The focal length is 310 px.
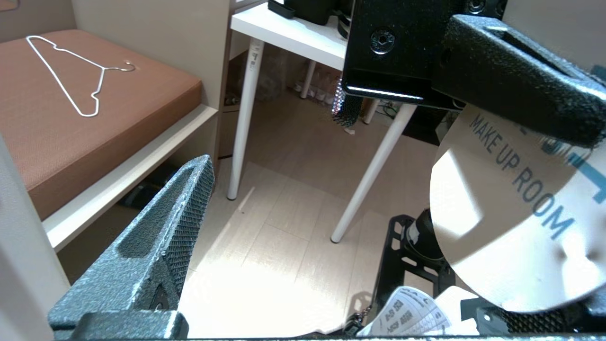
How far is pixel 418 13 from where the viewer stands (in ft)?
0.364

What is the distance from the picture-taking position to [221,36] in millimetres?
838

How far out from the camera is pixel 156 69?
2.901 ft

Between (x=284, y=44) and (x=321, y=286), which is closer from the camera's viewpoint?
(x=284, y=44)

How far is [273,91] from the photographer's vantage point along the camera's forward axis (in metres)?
1.846

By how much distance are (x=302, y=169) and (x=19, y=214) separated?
122.4 centimetres

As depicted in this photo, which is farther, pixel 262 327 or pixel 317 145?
pixel 317 145

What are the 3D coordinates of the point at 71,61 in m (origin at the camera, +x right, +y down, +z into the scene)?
(-0.605, -0.299, 0.789)

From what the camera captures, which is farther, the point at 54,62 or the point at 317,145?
the point at 317,145

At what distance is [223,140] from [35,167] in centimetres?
84.3

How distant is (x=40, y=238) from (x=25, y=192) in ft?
0.237

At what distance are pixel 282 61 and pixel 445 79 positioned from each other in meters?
1.794

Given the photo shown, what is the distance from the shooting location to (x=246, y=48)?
3.210 feet

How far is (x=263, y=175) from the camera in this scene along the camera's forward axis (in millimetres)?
1420

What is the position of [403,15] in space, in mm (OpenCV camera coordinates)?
(37, -59, 111)

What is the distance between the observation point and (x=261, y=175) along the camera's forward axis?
1.416 meters

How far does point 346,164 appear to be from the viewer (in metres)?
1.642

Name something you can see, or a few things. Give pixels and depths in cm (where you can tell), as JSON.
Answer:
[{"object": "white wire hanger", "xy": [78, 76]}, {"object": "brown cushion", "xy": [48, 138], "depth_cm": 58.8}]
